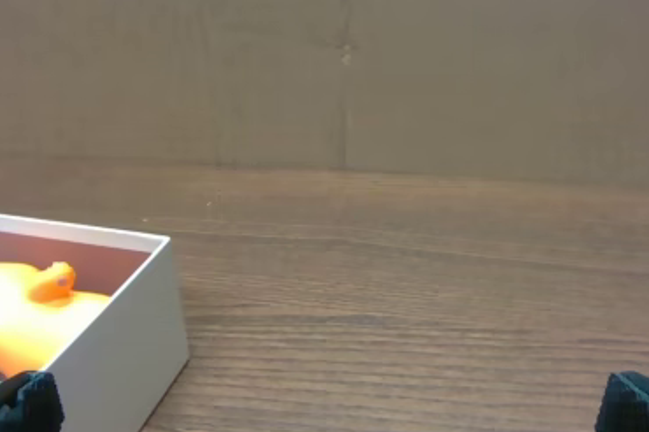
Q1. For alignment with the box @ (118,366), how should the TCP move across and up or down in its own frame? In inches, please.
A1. 4.1 inches left, 5.0 inches down

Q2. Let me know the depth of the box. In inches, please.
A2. approx. 11.3 inches

